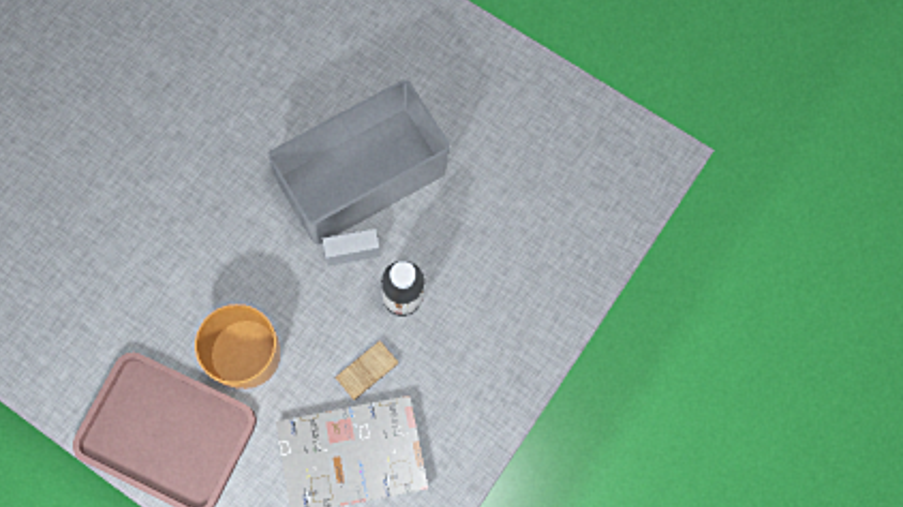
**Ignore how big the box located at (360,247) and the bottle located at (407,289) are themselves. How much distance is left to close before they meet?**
0.037 m

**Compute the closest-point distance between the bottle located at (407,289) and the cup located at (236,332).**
0.143 m

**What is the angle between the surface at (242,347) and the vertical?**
90 degrees

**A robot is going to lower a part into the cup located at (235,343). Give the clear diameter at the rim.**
0.095 m

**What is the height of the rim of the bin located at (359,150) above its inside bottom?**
0.076 m

